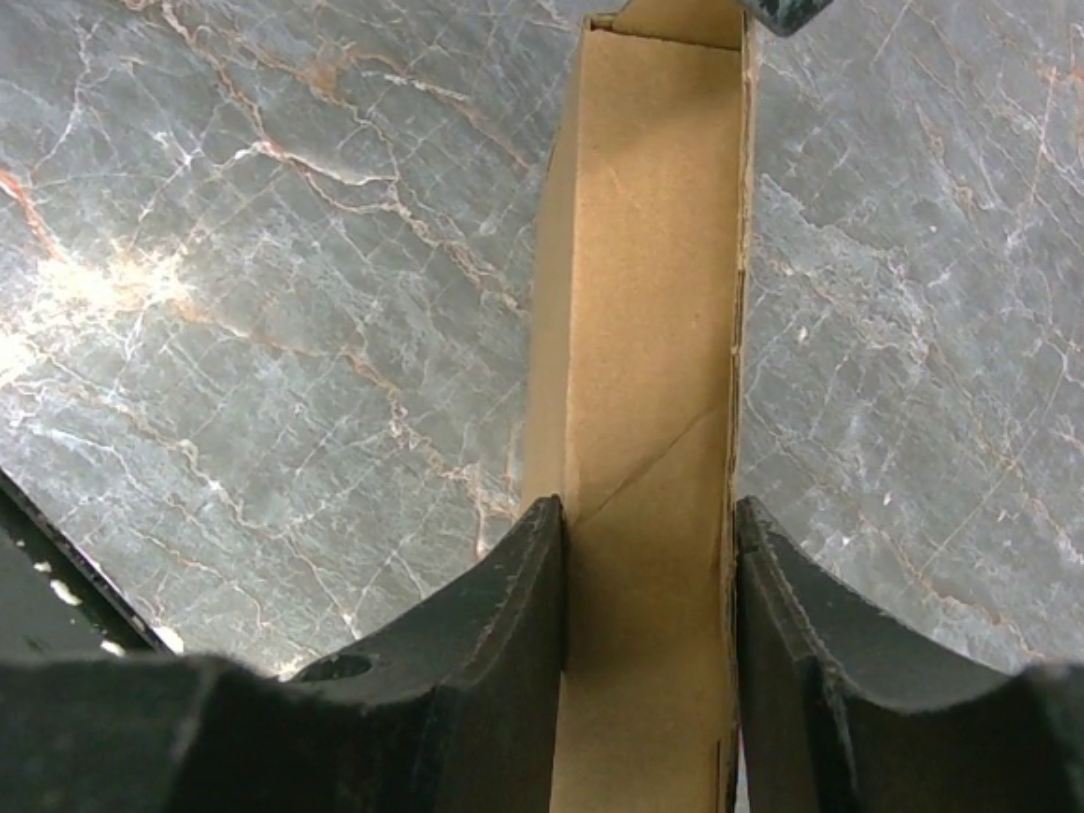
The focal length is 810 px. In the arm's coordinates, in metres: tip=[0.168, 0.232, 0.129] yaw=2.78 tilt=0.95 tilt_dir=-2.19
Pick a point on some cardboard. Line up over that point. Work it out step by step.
Cardboard: at (641, 225)
Going straight down, the gripper lands at: (649, 513)
Offset right in the image ≈ -0.005 m
Offset up in the image ≈ 0.050 m
Image right, in the arm's axes = (cos(yaw), sin(yaw)) = (cos(2.78), sin(2.78)) = (-0.935, 0.354)
Image up, in the arm's axes = (-sin(yaw), cos(yaw)) = (-0.354, -0.935)
Move = offset right * image right + offset up * image up = -0.005 * (-0.935, 0.354) + 0.050 * (-0.354, -0.935) = (-0.013, -0.049) m
Goal = tip + move = (0.168, 0.232) + (-0.013, -0.049) = (0.155, 0.183) m
Length of the move = sqrt((-0.013)^2 + (-0.049)^2) = 0.051 m
Lined up before moving (within 0.02 m)? 0.051 >= 0.02, so no
